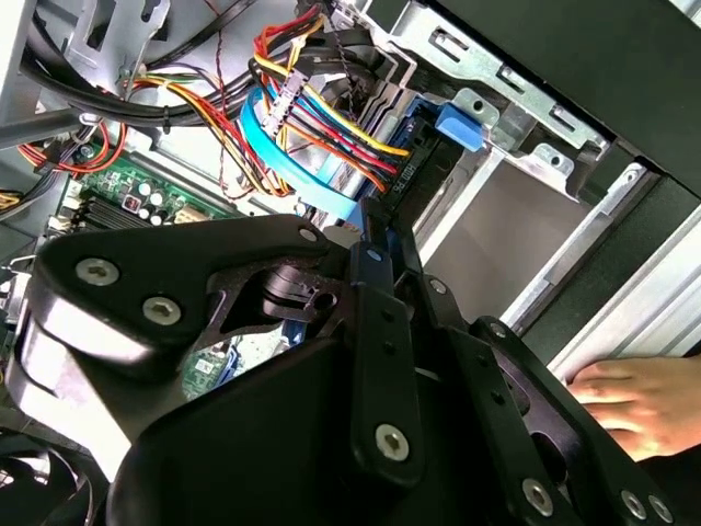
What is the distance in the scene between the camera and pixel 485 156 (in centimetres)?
15.9

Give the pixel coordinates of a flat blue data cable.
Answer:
(275, 149)

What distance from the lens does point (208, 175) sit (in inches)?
11.92

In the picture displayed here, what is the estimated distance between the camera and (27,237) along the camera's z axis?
31.2cm

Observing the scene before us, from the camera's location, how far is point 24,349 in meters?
0.073

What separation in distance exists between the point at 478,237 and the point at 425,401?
19.9 centimetres

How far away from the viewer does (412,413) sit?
7.3 centimetres

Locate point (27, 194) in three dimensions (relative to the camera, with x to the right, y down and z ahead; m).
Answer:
(-0.211, -0.044, 0.281)

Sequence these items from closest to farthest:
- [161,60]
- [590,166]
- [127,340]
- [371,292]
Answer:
[127,340] < [371,292] < [590,166] < [161,60]

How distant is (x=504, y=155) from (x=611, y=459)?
106mm

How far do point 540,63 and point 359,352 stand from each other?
10.6 centimetres

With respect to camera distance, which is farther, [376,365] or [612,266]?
[612,266]

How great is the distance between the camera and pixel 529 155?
155mm

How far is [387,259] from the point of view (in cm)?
12.2

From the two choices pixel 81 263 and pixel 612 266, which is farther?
pixel 612 266

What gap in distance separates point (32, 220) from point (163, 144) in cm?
11.7

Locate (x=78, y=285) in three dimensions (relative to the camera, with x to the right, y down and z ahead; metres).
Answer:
(-0.043, 0.004, 0.067)

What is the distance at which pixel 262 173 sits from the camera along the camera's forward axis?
0.239 metres
